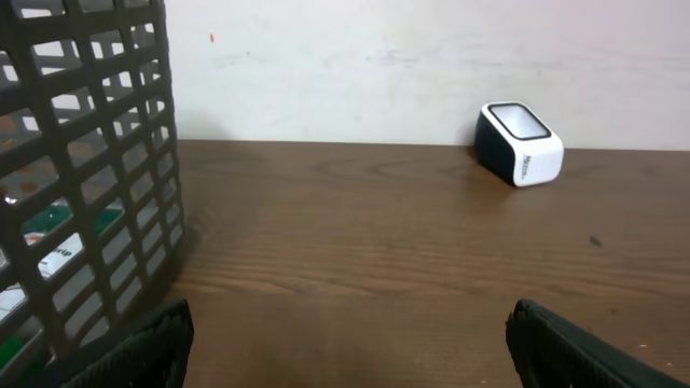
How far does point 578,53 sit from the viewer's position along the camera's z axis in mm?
541

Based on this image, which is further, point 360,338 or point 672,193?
point 672,193

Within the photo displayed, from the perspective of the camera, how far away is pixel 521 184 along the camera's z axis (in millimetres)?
490

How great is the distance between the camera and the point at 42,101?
161 mm

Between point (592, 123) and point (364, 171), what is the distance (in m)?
0.416

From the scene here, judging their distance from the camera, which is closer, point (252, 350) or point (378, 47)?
point (252, 350)

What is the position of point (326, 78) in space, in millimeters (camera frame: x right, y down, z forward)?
(-35, -186, 557)

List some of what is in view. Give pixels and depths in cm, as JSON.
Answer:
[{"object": "pale wall", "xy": [377, 65], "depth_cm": 54.9}]

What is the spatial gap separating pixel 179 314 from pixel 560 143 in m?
0.528

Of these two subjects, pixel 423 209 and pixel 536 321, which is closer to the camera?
pixel 536 321

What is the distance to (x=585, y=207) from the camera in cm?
45.4

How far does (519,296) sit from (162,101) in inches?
13.76

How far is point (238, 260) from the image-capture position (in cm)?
35.3

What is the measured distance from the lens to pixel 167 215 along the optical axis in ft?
1.096

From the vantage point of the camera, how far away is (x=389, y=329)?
28.8cm

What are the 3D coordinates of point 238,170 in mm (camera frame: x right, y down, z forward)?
(-161, -35, 518)

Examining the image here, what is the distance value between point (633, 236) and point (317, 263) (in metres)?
0.367

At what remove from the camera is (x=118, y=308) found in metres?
0.251
